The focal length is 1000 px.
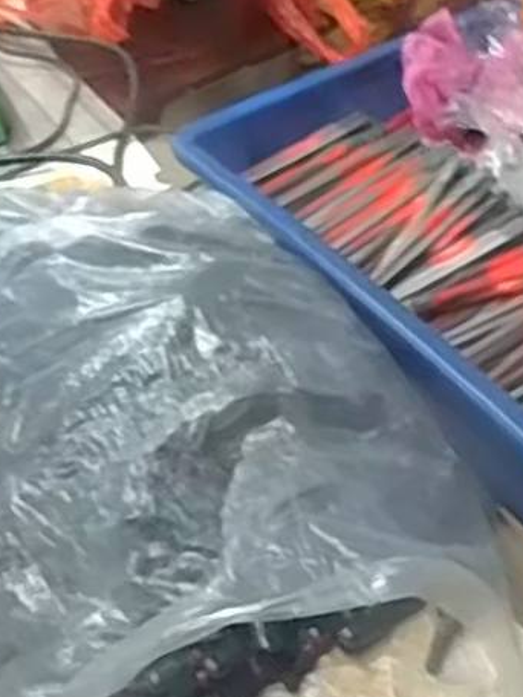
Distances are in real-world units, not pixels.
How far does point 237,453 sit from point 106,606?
0.283 ft

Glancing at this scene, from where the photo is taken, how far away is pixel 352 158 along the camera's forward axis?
1.988ft

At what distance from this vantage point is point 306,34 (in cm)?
100.9

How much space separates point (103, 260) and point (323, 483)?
0.587 ft

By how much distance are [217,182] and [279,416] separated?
7.09 inches

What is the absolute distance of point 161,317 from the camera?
1.598 feet

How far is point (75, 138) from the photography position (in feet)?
2.507

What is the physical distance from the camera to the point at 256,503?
16.29 inches

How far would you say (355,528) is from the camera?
0.400 meters

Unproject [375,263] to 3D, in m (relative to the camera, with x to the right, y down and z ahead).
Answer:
(0.064, -0.048, 0.556)

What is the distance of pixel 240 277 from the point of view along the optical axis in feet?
1.666

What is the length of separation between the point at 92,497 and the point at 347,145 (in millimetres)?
283

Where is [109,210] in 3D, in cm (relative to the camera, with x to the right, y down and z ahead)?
(-8.4, -7.7, 55.7)

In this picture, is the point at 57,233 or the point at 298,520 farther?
the point at 57,233

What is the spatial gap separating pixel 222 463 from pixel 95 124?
41.8 cm

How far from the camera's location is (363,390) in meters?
0.469

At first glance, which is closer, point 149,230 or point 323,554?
point 323,554

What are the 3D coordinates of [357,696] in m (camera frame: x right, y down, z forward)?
(0.041, 0.148, 0.434)

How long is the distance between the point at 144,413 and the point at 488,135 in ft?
0.983

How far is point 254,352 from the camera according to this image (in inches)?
18.58
